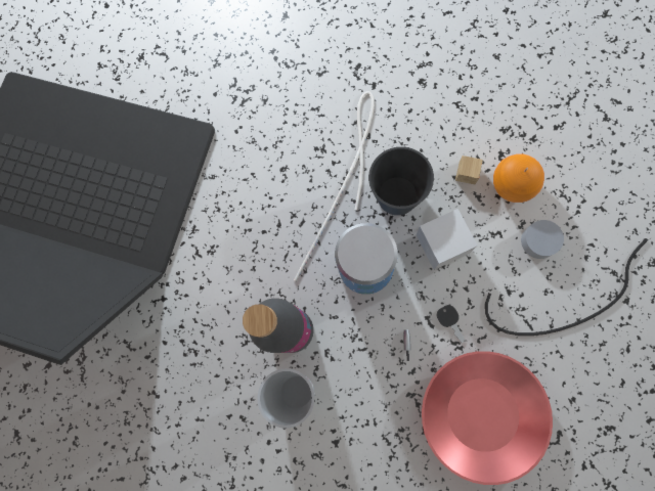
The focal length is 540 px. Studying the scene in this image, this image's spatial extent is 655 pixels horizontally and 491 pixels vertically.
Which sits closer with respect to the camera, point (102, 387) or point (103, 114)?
point (102, 387)

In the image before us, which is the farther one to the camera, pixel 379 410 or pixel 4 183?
pixel 4 183

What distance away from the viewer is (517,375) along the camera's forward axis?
683 mm

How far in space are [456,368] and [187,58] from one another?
0.59 meters

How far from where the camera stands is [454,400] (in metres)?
0.69

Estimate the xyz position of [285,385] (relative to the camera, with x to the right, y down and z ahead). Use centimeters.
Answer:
(-5.6, 18.4, 71.2)

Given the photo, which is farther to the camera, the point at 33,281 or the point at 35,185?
the point at 35,185

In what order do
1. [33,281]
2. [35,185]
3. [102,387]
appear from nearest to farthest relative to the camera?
[33,281], [102,387], [35,185]

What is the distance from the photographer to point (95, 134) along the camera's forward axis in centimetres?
79.4

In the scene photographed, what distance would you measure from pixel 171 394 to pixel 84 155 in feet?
1.20

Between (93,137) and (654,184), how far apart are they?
2.603ft

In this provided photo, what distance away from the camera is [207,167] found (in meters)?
0.78

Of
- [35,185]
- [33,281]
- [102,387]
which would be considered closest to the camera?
[33,281]

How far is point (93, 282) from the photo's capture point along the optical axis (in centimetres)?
69.1

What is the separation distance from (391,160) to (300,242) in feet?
0.55

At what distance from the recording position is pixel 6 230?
764mm

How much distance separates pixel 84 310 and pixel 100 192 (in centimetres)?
20.8

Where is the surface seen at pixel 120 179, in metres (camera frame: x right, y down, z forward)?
(-0.298, -0.095, 0.776)

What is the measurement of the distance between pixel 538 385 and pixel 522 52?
46.8 cm

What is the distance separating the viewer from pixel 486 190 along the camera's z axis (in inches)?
29.46

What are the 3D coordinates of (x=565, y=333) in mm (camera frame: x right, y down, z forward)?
(310, 115, 704)

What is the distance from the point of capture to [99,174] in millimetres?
780

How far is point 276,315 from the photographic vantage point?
20.80 inches
